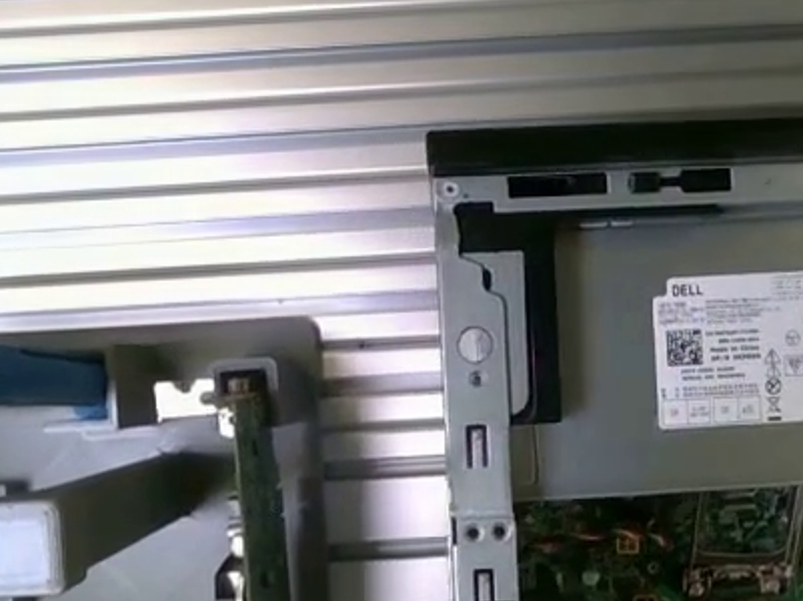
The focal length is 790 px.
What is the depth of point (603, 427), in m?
0.224
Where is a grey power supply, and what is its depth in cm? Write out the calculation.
Location: (761, 355)
Edge pixels: (733, 218), (749, 484)
Apparent span = √((749 − 733)² + (484 − 218)²) = 266 px
Actual span ≈ 7.6 cm
Distance = focal length × actual span / apparent span = 790 × 7.6 / 266 = 22.6 cm
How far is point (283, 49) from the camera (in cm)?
37.5
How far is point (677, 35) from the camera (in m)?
0.375
